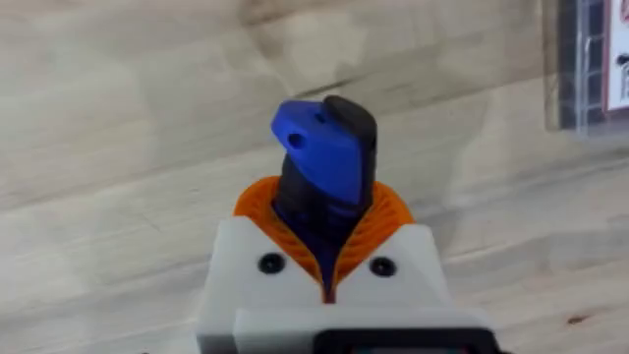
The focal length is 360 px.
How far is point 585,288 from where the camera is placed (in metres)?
0.34

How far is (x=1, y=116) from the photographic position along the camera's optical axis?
286mm

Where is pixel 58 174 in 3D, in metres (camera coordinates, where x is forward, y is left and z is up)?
(0.301, 0.218, -0.002)

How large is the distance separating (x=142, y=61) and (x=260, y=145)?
11.1 cm

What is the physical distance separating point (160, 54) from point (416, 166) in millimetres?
224

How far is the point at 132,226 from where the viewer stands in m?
0.32

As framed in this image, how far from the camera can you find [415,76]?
287 mm

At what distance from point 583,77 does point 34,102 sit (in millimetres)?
418

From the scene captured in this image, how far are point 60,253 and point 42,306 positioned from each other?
5.9cm

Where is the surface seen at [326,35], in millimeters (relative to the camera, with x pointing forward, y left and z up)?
(276, -6, 105)

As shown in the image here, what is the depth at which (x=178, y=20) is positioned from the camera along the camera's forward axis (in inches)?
10.64

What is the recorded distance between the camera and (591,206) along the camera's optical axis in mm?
320

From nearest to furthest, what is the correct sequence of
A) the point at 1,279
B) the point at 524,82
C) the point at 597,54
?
the point at 597,54 < the point at 524,82 < the point at 1,279

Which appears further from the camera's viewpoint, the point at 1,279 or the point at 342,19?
the point at 1,279

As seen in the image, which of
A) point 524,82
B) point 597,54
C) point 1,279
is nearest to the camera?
point 597,54

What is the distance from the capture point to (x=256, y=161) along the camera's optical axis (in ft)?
0.99

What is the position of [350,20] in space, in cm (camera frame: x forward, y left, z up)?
(27.4, -2.4, 11.5)

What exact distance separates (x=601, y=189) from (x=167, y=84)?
37.9 cm

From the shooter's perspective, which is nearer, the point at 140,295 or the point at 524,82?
the point at 524,82

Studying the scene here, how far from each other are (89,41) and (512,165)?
35.5cm

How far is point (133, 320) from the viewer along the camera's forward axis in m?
0.34

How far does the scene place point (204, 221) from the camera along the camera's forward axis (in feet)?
1.03

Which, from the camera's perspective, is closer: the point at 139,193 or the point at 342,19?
the point at 342,19
